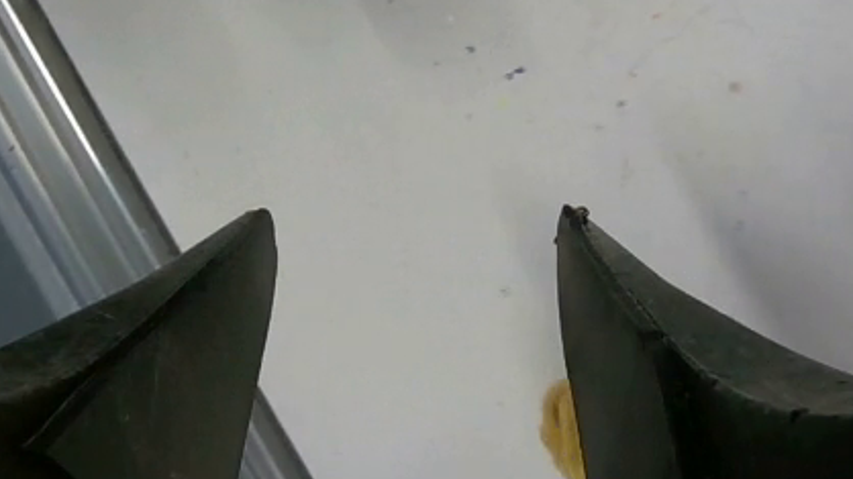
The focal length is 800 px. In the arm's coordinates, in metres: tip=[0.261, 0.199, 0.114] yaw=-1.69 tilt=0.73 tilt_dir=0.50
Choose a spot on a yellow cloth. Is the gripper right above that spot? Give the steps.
Yellow cloth: pixel (554, 439)
Going straight down, the gripper lands at: (587, 103)
Offset right in the image ≈ -0.003 m
Offset up in the image ≈ -0.112 m
Image right, in the arm's axes = (cos(yaw), sin(yaw)) = (cos(-1.69), sin(-1.69)) = (-0.119, -0.993)
Image up, in the arm's axes = (-sin(yaw), cos(yaw)) = (0.993, -0.119)
Move = offset right × image right + offset up × image up = -0.003 × (-0.119, -0.993) + (-0.112) × (0.993, -0.119) = (-0.111, 0.016) m
Target = tip + move = (0.261, 0.199) + (-0.111, 0.016) = (0.150, 0.215) m
Distance to move = √((-0.111)² + 0.016²) = 0.112 m
Lined up (within 0.02 m)? 0.112 ≥ 0.02, so no
